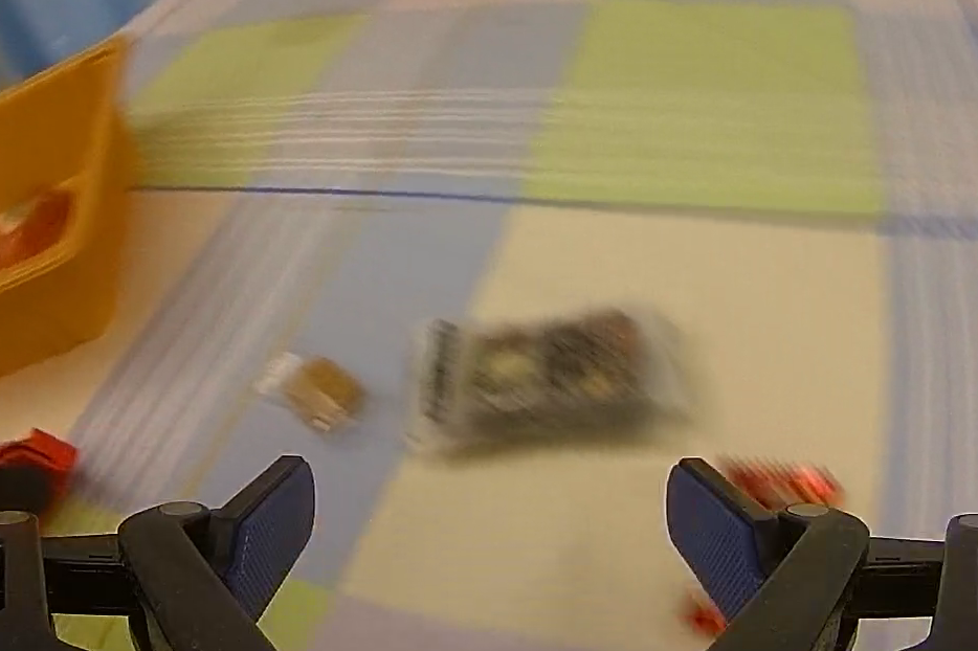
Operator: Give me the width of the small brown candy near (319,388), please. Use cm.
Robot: Approximately 2.3cm.
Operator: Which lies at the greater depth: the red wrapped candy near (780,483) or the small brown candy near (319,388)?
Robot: The small brown candy.
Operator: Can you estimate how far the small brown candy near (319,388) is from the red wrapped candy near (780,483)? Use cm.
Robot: Approximately 15.2cm.
